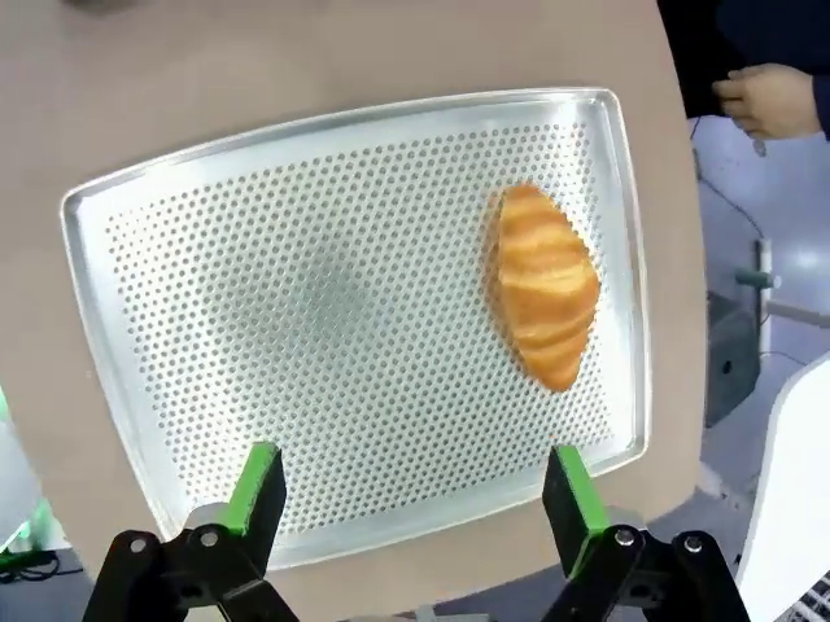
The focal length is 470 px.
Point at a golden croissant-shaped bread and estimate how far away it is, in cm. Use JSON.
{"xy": [549, 281], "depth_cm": 28.1}
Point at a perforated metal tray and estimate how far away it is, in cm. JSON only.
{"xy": [283, 281], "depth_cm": 29.6}
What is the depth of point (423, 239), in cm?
31.1
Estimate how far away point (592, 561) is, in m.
0.08
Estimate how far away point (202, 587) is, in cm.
7.9
